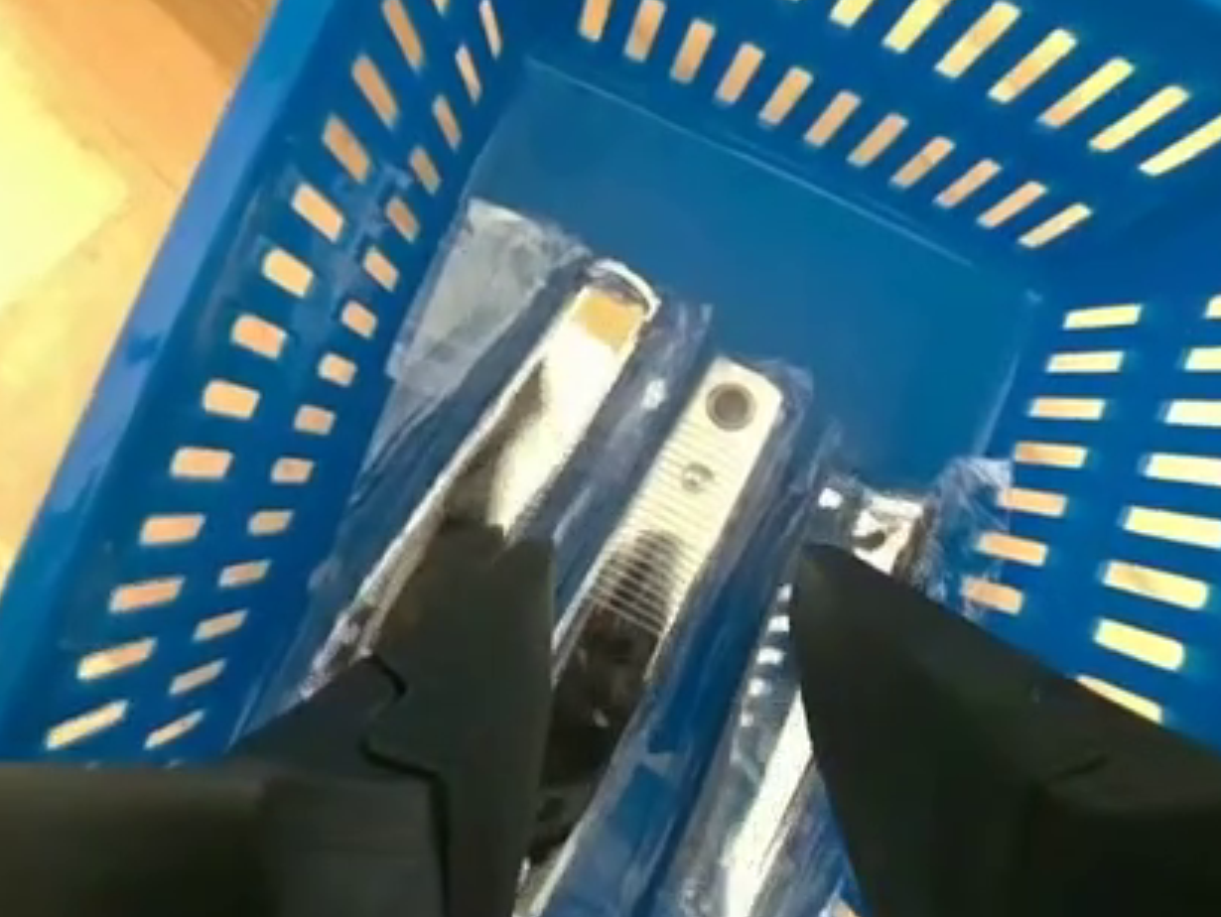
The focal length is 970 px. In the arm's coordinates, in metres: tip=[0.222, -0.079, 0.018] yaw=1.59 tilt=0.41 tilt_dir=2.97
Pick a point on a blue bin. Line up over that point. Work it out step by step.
Blue bin: at (281, 317)
Going straight down, the gripper lands at: (666, 551)
Error right in the image: about -0.044 m
Error up in the image: about 0.027 m
Image right, in the arm's axes = (cos(yaw), sin(yaw)) = (cos(1.59), sin(1.59)) = (-0.019, 1.000)
Image up, in the arm's axes = (-sin(yaw), cos(yaw)) = (-1.000, -0.019)
Move = error right * image right + error up * image up = -0.044 * (-0.019, 1.000) + 0.027 * (-1.000, -0.019) = (-0.026, -0.045) m
Goal = tip + move = (0.222, -0.079) + (-0.026, -0.045) = (0.196, -0.124) m
Distance to move = sqrt((-0.026)^2 + (-0.045)^2) = 0.052 m
Already lined up (within 0.02 m)? 0.052 >= 0.02, so no
